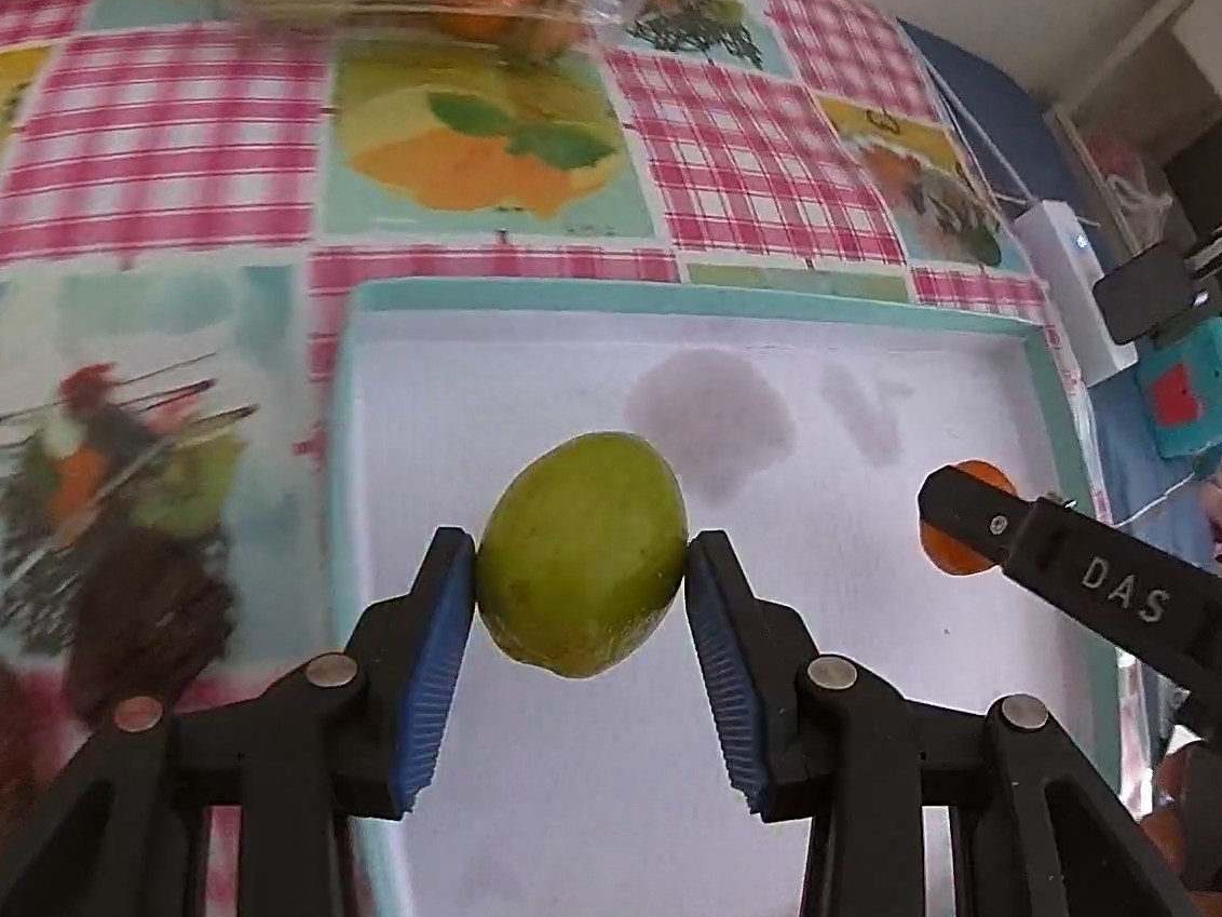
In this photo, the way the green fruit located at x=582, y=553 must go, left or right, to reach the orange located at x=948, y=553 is right.
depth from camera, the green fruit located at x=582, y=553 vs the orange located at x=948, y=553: closer
